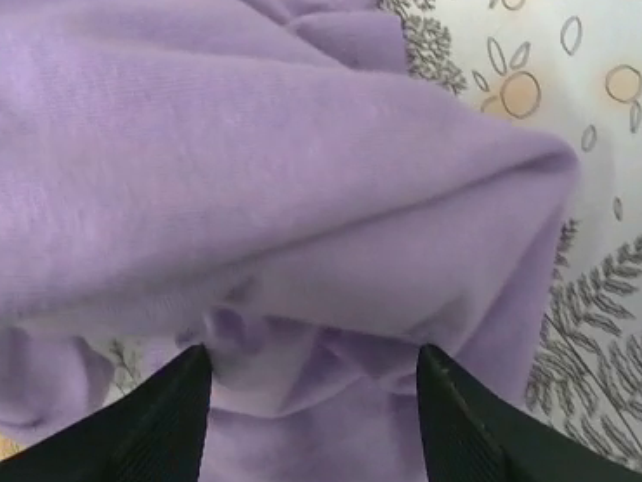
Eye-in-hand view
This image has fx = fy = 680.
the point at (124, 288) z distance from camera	12.3 cm
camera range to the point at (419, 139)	14.3 cm
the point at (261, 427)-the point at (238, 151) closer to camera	The point at (238, 151)
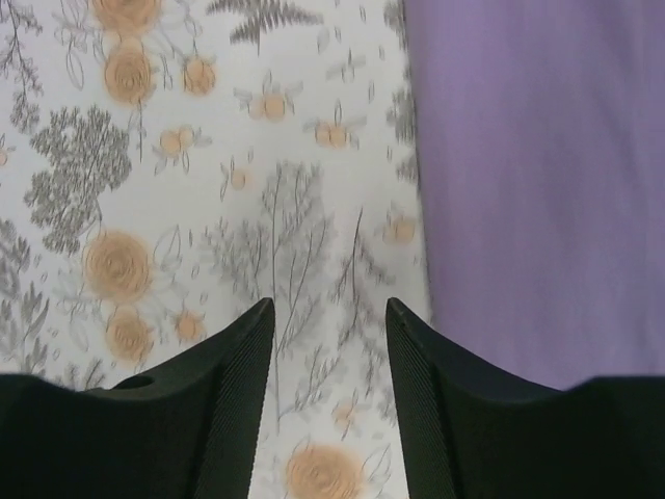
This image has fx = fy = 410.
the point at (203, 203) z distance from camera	22.4 cm
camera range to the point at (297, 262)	22.3 cm
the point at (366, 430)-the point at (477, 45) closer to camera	The point at (477, 45)
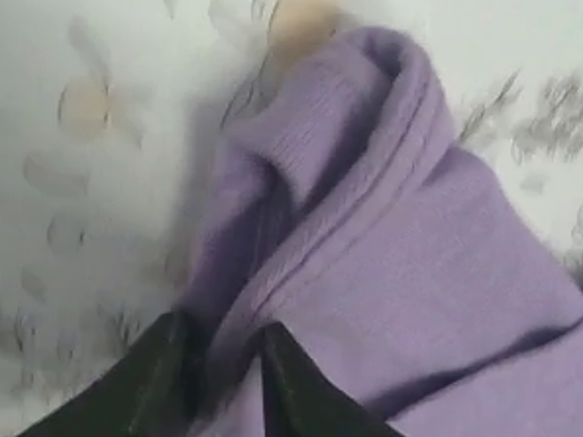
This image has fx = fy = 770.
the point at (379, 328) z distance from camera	16.5 cm
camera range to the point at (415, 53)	13.2 cm
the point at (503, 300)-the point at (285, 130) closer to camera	The point at (285, 130)
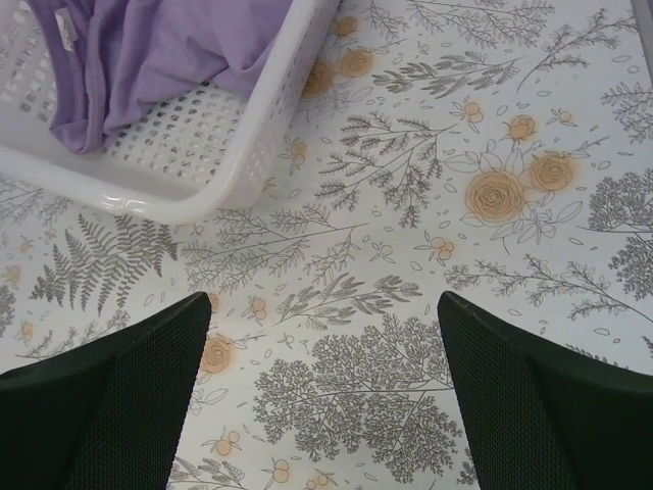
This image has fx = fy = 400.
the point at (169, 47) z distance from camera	34.6 cm
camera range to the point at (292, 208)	32.1 cm
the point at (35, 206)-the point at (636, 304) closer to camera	The point at (636, 304)
